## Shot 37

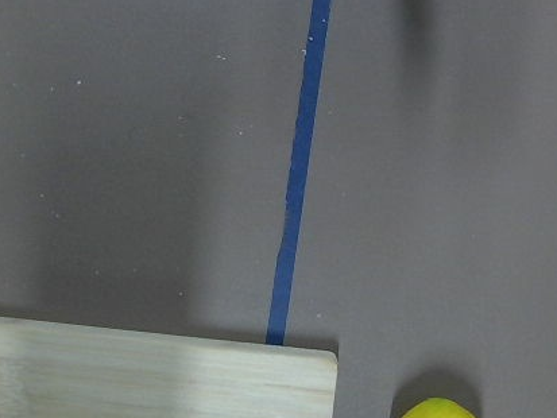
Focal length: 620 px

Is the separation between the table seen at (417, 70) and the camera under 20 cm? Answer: No.
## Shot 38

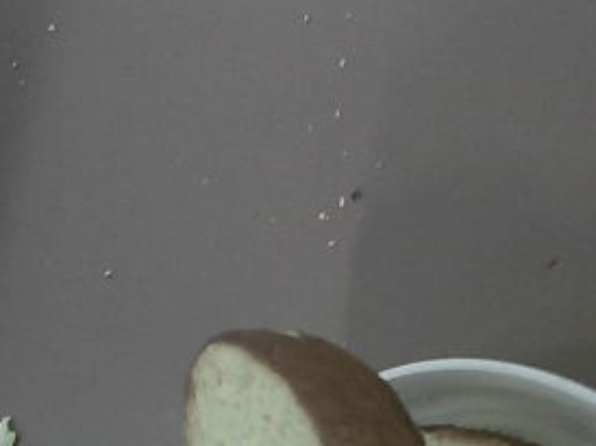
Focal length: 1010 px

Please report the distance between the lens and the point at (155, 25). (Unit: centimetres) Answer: 44.7 cm.
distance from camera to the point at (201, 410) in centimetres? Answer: 19.3 cm.
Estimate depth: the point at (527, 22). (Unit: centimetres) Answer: 31.9 cm.
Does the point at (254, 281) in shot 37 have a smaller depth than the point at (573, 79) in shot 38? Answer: No.
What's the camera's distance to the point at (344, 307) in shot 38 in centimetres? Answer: 35.4 cm.
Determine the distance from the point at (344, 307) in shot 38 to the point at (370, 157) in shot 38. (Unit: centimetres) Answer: 5.4 cm.
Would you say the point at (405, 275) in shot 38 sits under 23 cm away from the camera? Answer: No.
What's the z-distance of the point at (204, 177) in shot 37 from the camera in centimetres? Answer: 34.8 cm.
